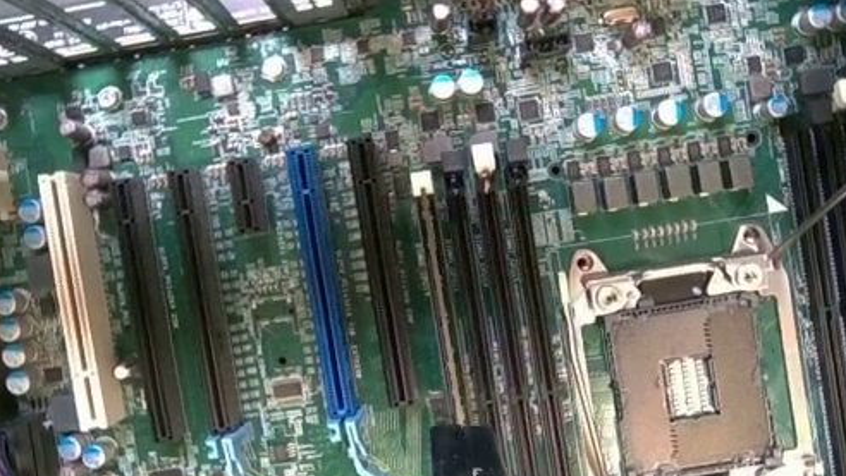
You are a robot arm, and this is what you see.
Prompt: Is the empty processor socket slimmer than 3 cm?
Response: no

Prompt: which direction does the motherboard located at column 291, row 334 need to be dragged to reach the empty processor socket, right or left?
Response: right

